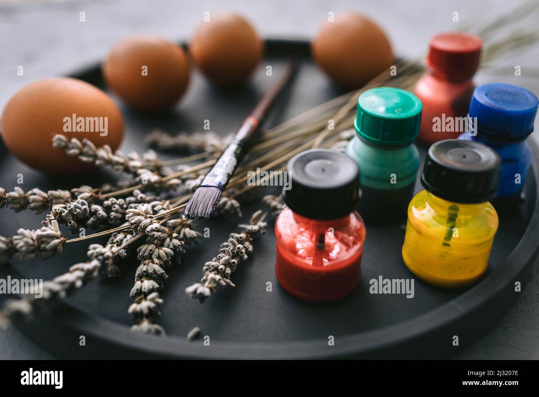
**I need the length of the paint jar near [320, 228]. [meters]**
0.063

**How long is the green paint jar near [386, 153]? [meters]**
0.063

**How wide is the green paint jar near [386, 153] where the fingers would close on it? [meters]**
0.034

